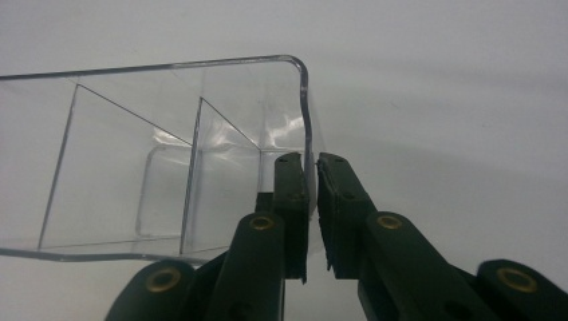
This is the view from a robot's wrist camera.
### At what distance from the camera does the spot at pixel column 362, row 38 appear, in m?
Approximately 0.191 meters.

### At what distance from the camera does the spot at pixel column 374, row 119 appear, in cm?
17.8 centimeters from the camera.

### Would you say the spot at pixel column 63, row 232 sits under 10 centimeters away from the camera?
no

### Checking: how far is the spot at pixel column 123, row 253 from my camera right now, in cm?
17.8 centimeters.

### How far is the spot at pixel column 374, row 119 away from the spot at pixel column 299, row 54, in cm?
6.8 centimeters

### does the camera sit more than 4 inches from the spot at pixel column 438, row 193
yes

